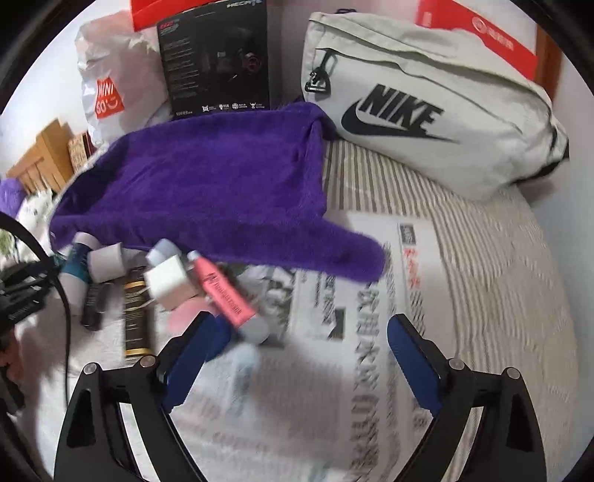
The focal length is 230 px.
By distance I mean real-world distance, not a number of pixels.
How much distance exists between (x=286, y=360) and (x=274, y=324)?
0.083 feet

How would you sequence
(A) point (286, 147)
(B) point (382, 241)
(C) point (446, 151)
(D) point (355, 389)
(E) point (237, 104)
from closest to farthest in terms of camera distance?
1. (D) point (355, 389)
2. (B) point (382, 241)
3. (C) point (446, 151)
4. (A) point (286, 147)
5. (E) point (237, 104)

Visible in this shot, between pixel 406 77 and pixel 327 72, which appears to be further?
pixel 327 72

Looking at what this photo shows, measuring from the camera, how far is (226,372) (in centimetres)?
12.2

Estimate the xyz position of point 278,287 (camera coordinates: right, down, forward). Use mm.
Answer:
(-16, 25, 158)

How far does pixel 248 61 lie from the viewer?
0.267m

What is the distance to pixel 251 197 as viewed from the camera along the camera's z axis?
0.675ft

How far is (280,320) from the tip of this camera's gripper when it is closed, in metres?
0.023

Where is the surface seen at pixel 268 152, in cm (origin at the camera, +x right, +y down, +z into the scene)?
(-4.0, -12.0, 25.4)

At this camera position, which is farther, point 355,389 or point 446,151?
point 446,151

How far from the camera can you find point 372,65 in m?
0.189

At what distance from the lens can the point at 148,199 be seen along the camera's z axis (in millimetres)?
210

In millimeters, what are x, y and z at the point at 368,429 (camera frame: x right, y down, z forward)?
(38, 102, 98)

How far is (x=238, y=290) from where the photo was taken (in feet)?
0.515

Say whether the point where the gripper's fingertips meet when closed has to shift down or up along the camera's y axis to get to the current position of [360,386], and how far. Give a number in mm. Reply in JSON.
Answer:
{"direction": "down", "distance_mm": 44}

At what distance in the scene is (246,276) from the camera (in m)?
0.163

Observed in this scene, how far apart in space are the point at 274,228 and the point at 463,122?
224 millimetres

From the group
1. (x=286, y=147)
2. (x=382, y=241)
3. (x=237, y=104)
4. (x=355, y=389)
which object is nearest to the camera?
(x=355, y=389)

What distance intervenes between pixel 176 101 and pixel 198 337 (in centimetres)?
45.7

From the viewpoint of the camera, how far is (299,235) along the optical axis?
0.477ft

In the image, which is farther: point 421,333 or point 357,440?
point 421,333

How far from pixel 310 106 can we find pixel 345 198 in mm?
145

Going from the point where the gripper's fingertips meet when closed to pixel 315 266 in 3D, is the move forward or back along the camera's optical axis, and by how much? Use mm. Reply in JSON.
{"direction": "forward", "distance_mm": 31}

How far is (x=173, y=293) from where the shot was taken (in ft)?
0.440

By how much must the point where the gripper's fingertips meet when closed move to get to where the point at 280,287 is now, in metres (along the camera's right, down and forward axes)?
(-0.016, -0.012, 0.030)

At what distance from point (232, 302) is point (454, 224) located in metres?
0.222

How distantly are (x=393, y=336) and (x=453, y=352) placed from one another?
75 mm
